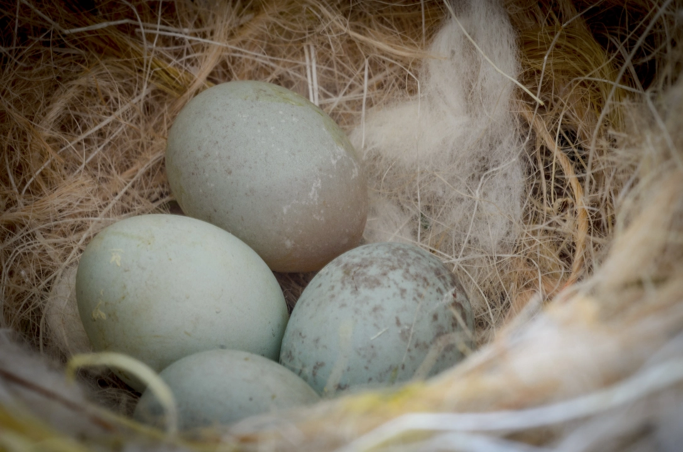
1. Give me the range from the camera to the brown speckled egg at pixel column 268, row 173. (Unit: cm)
Approx. 6.7 cm
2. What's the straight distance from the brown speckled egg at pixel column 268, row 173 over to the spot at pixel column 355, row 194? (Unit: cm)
Approx. 1.0 cm
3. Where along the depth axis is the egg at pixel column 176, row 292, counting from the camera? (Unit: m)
Approx. 0.059 m
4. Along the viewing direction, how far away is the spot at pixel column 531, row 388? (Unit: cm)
Approx. 4.3 cm
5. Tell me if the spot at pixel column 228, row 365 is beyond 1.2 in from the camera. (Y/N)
Y
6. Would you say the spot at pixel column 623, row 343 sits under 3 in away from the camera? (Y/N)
Y
